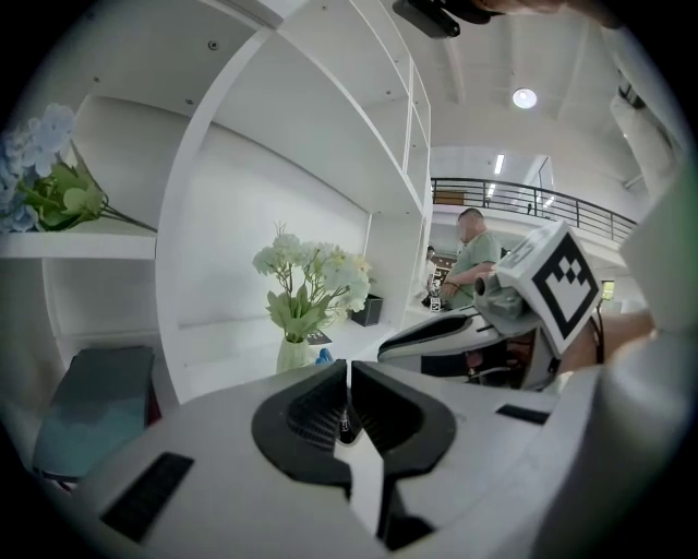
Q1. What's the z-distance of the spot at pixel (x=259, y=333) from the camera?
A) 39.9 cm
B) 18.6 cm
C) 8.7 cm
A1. A

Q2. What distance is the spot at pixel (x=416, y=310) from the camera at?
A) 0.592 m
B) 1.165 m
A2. B

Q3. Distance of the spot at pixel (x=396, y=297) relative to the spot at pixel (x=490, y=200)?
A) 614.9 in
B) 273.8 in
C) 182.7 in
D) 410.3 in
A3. C

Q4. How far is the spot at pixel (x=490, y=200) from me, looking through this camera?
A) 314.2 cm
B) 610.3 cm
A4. A

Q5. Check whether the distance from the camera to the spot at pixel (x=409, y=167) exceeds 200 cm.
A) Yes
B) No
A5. B

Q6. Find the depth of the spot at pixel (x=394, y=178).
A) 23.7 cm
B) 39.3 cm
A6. B

